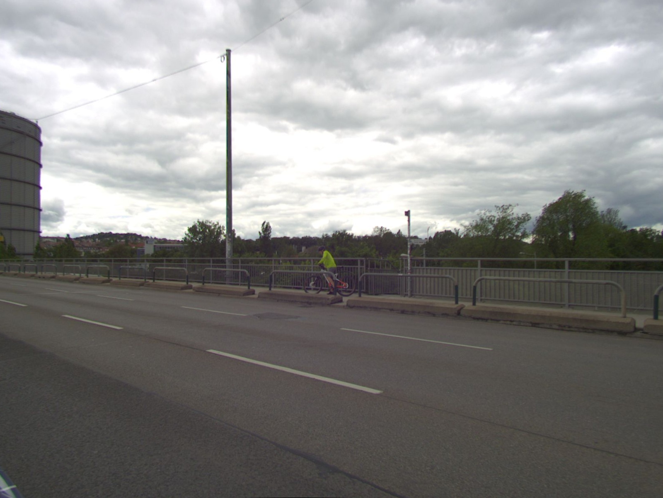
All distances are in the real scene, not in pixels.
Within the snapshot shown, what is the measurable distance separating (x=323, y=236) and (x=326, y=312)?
63.7 ft

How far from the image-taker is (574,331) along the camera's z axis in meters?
8.80

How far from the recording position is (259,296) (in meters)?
15.0

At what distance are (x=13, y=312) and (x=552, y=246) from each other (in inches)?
2427

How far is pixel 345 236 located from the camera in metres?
31.1

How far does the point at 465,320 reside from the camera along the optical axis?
10134 millimetres

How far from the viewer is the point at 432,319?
398 inches

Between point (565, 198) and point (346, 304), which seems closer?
point (346, 304)

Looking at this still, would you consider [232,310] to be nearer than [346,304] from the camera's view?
Yes

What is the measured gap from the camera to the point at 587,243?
55957 mm

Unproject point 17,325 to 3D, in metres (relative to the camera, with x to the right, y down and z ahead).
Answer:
(-6.48, 1.55, 8.08)

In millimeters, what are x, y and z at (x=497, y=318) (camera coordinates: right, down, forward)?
(3732, 1534, 9655)

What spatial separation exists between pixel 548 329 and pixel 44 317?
1127 cm

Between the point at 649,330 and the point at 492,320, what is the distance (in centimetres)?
277

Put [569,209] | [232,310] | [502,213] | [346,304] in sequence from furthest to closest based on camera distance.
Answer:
[569,209]
[502,213]
[346,304]
[232,310]

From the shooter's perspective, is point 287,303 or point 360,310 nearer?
point 360,310

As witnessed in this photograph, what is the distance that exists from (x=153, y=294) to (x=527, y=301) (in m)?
13.6

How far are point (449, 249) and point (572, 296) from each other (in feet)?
147

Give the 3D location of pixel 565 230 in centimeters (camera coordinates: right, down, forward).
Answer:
(3005, -227, 5578)

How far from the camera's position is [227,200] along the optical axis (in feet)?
68.8

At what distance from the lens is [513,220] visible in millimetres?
53195

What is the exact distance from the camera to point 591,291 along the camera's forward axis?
37.1ft

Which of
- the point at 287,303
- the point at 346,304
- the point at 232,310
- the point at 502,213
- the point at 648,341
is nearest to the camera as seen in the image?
the point at 648,341
